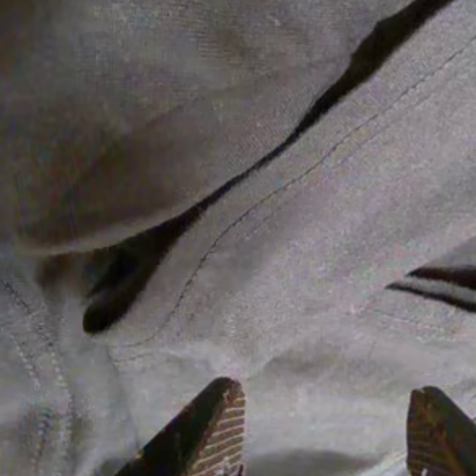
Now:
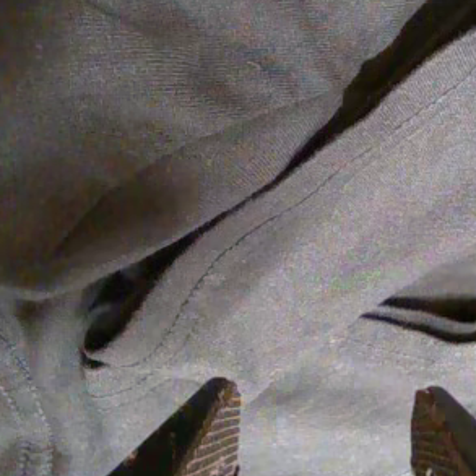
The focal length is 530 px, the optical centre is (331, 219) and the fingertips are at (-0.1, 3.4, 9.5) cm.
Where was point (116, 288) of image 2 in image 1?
[121, 264]
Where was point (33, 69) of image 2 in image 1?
out of view
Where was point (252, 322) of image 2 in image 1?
[254, 301]
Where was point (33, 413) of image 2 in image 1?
[53, 379]
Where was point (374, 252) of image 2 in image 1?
[379, 233]
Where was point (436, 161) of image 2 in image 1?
[445, 137]
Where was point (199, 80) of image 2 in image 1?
[219, 29]
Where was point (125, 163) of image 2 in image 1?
[139, 110]
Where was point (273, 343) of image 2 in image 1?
[273, 321]
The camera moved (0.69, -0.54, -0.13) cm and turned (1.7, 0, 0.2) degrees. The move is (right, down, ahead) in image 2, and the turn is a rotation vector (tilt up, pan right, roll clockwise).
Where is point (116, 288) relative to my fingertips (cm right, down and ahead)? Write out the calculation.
Match in image 1: (121, 264)
Lens distortion: small
Without the rotation = (121, 264) rotated by (-1.7, 0, -0.2) degrees = (121, 281)
Shift in y = 281 − 288 = -7 px, too small to triangulate
Estimated depth ≈ 14.9 cm
Right of the camera = (x − centre x) × depth / focal length = (116 − 331) × 14.9 / 530 = -6.0 cm
Down from the camera = (y − centre y) × depth / focal length = (288 − 219) × 14.9 / 530 = 1.9 cm
Offset = (right, down, depth) − fingertips = (-6.0, 1.9, 14.9) − (-0.1, 3.4, 9.5) = (-5.9, -1.5, 5.4) cm
Would the fingertips close on that exact spot? no
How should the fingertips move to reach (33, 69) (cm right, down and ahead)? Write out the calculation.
Match in image 1: out of view, so can't triangulate
Estimated depth ≈ 10.8 cm
Right of the camera = (x − centre x) × depth / focal length = (33 − 331) × 10.8 / 530 = -6.1 cm
Down from the camera = (y − centre y) × depth / focal length = (69 − 219) × 10.8 / 530 = -3.1 cm
Offset = (right, down, depth) − fingertips = (-6.1, -3.1, 10.8) − (-0.1, 3.4, 9.5) = (-6.0, -6.5, 1.3) cm
Would the fingertips close on that exact spot? no
